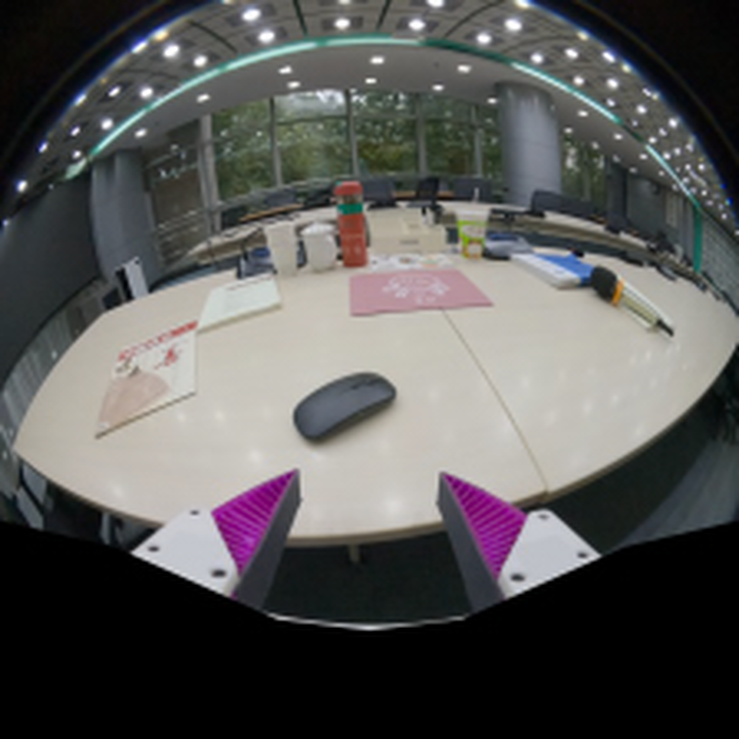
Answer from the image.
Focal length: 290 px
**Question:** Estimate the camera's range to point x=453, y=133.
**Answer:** About 4.045 metres.

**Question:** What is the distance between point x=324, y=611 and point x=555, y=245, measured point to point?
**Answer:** About 3.912 metres.

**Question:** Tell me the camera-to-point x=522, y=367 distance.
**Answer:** About 0.338 metres.

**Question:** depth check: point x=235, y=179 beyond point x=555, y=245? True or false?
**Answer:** True.

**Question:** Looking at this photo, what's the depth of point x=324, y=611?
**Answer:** About 0.644 metres.

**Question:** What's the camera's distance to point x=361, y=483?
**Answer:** About 0.234 metres.

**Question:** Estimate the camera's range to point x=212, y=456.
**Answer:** About 0.260 metres.

